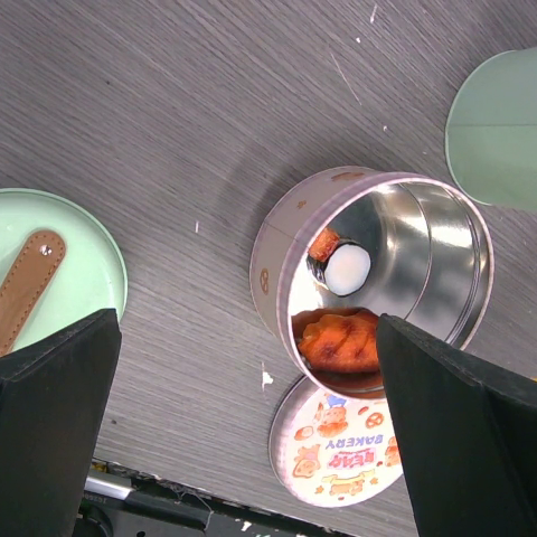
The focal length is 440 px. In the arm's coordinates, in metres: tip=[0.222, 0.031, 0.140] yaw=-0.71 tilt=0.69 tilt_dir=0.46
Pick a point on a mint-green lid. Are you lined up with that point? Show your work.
Mint-green lid: pixel (12, 293)
Where the gripper would land if it went straight down: (183, 247)
Error right in the image ≈ -0.090 m
Error up in the image ≈ -0.012 m
Image right, in the arm's axes = (cos(yaw), sin(yaw)) = (cos(-0.71), sin(-0.71)) = (0.758, -0.652)
Image up, in the arm's axes = (-sin(yaw), cos(yaw)) = (0.652, 0.758)
Move = error right × image right + error up × image up = -0.090 × (0.758, -0.652) + (-0.012) × (0.652, 0.758) = (-0.076, 0.050) m
Goal = tip + move = (0.222, 0.031) + (-0.076, 0.050) = (0.146, 0.081) m
Length of the move = √((-0.076)² + 0.050²) = 0.091 m
Lined up (within 0.02 m)? 0.091 ≥ 0.02, so no
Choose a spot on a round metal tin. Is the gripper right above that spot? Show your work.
Round metal tin: pixel (270, 281)
Where the gripper would land if it went straight down: (183, 247)
Error right in the image ≈ 0.041 m
Error up in the image ≈ -0.014 m
Image right, in the arm's axes = (cos(yaw), sin(yaw)) = (cos(-0.71), sin(-0.71)) = (0.758, -0.652)
Image up, in the arm's axes = (-sin(yaw), cos(yaw)) = (0.652, 0.758)
Move = error right × image right + error up × image up = 0.041 × (0.758, -0.652) + (-0.014) × (0.652, 0.758) = (0.022, -0.037) m
Goal = tip + move = (0.222, 0.031) + (0.022, -0.037) = (0.244, -0.006) m
Length of the move = √(0.022² + (-0.037)²) = 0.043 m
Lined up (within 0.02 m)? 0.043 ≥ 0.02, so no
